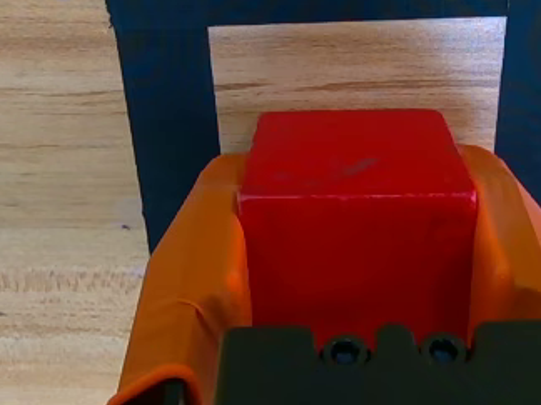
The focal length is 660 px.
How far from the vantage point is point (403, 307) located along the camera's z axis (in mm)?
119

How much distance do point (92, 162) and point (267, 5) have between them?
0.056 meters

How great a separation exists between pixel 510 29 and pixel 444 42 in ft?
0.045

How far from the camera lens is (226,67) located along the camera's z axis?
141mm

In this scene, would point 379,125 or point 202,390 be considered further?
point 379,125

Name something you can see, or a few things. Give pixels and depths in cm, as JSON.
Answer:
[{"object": "red cube", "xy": [358, 214], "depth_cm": 11.0}]

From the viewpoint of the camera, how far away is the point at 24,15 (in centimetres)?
13.8

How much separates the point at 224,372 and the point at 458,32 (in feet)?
0.292

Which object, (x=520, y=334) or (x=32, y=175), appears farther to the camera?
(x=32, y=175)

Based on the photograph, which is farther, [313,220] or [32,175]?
[32,175]

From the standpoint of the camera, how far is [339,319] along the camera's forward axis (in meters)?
0.121

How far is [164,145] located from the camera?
151 mm

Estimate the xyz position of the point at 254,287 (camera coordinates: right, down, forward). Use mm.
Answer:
(-3, 15, 119)

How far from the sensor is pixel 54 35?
5.52 inches

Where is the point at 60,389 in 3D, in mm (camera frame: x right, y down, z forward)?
(-58, 51, 191)

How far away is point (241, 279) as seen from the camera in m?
0.110

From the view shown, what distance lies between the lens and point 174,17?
0.446 feet

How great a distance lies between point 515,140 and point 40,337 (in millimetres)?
131
